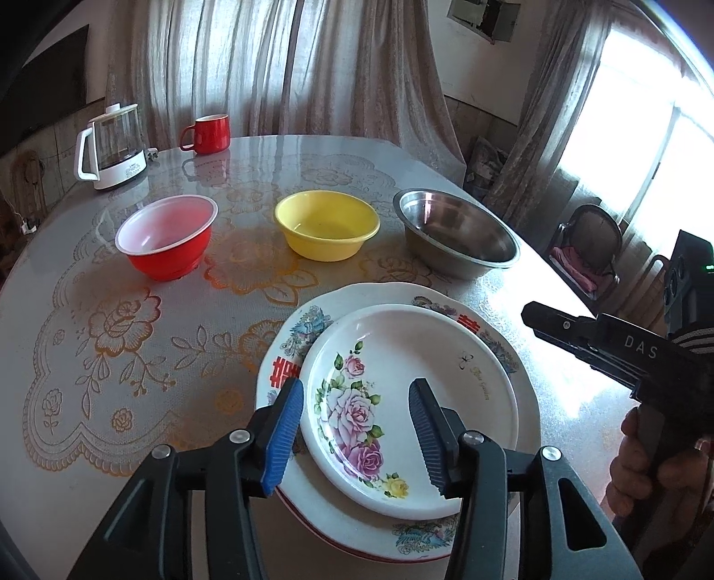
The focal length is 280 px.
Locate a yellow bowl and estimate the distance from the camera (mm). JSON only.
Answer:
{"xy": [326, 228], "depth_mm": 330}

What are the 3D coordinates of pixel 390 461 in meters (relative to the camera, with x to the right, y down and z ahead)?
(0.022, 0.093, 0.151)

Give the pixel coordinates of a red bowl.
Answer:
(165, 241)

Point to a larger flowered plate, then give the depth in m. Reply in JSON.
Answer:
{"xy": [286, 344], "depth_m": 0.169}

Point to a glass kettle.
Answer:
(112, 152)

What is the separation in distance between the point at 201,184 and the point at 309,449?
45.6 cm

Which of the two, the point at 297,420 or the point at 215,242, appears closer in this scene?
the point at 297,420

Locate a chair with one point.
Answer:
[589,250]

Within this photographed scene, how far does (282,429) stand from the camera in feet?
0.287

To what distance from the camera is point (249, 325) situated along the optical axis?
22.2 cm

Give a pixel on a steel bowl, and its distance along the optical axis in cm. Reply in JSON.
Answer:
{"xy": [455, 237], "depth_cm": 35.8}

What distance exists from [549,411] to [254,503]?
27.1cm

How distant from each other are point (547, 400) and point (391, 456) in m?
0.188

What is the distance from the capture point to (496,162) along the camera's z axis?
197.0 centimetres

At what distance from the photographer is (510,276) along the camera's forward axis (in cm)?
35.3

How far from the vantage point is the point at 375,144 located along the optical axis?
0.698 metres

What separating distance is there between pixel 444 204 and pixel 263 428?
36.7 centimetres

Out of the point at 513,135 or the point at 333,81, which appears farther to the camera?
the point at 513,135

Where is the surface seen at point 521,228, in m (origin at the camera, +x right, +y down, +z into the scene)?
(1.448, -0.720, 1.981)

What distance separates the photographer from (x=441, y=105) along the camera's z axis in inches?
55.45

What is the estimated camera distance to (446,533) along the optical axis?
0.106m

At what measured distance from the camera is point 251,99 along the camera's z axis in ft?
3.944

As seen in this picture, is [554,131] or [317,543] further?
[554,131]
